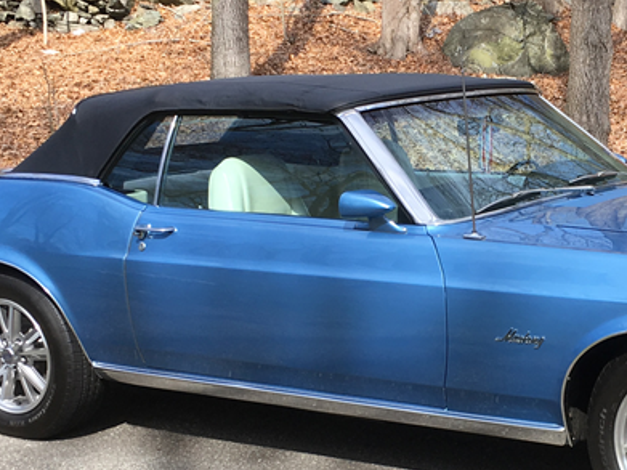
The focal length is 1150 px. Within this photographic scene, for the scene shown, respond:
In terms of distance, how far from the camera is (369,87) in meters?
4.78

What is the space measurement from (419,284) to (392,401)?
0.49 m

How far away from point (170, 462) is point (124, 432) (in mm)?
513

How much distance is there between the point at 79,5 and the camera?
67.6 feet

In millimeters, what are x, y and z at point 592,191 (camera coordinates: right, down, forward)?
(1167, -185, 4727)

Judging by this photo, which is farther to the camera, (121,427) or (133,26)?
(133,26)

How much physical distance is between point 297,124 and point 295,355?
937 millimetres

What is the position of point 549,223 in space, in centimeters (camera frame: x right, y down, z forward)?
(87, -4, 418)

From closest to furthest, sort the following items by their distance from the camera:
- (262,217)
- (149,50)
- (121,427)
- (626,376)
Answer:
(626,376)
(262,217)
(121,427)
(149,50)

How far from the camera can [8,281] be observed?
210 inches

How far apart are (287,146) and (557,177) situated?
3.71ft

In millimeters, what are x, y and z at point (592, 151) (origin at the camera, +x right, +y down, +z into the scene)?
(1269, -384, 5146)

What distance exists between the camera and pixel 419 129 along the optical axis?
15.2 feet

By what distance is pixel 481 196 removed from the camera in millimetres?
4458

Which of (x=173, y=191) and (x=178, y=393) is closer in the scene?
(x=173, y=191)

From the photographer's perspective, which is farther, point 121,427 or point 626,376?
point 121,427

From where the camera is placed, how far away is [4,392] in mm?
5460

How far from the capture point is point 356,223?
437 centimetres

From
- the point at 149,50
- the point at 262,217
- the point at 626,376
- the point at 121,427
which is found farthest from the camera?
the point at 149,50

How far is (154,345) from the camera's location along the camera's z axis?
489 cm

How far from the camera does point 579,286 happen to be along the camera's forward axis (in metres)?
3.77

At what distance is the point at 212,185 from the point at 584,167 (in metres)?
1.60

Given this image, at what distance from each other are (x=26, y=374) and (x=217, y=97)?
154cm
